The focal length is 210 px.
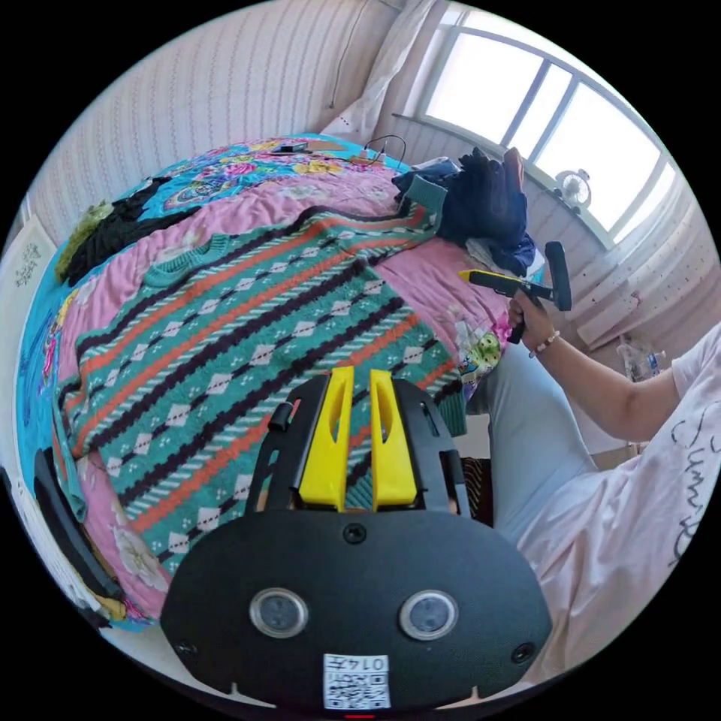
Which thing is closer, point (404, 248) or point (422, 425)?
point (422, 425)

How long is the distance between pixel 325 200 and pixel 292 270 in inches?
14.62

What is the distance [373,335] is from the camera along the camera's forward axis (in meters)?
0.357

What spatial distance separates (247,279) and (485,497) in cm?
65.7

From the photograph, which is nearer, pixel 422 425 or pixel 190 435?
pixel 422 425

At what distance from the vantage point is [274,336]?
0.318 m

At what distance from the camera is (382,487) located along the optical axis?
0.207 feet

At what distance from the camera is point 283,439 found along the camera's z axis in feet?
0.254

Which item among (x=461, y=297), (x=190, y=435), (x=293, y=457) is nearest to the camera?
(x=293, y=457)

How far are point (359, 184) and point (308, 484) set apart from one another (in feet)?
3.179

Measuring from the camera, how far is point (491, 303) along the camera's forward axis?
0.505 meters

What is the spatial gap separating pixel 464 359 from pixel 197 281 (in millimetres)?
563

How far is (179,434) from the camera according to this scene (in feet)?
0.739

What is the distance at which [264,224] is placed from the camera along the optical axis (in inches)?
17.47

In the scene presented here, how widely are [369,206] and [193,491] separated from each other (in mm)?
821

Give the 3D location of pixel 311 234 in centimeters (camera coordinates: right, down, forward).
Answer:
(-11.9, -30.5, 42.0)

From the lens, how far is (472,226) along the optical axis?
0.530m

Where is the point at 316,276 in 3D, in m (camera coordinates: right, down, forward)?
(-0.090, -0.176, 0.380)

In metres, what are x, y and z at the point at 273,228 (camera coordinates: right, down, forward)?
(-0.217, -0.334, 0.416)

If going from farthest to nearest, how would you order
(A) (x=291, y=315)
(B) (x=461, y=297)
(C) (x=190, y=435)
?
(B) (x=461, y=297) → (A) (x=291, y=315) → (C) (x=190, y=435)

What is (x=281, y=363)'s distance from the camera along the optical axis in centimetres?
30.5

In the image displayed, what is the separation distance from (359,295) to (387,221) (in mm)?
338

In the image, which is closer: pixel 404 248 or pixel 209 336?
pixel 209 336
